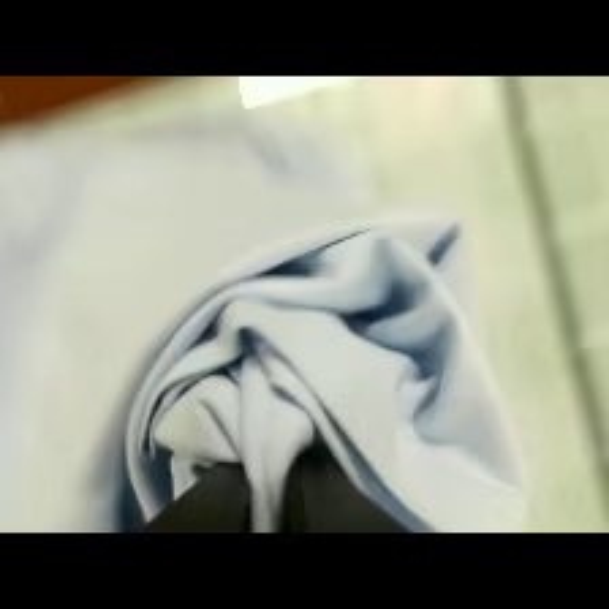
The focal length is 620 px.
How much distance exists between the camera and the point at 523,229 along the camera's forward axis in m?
0.32

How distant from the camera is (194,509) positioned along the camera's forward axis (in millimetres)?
142

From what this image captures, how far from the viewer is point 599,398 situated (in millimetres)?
303

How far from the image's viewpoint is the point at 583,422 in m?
0.30
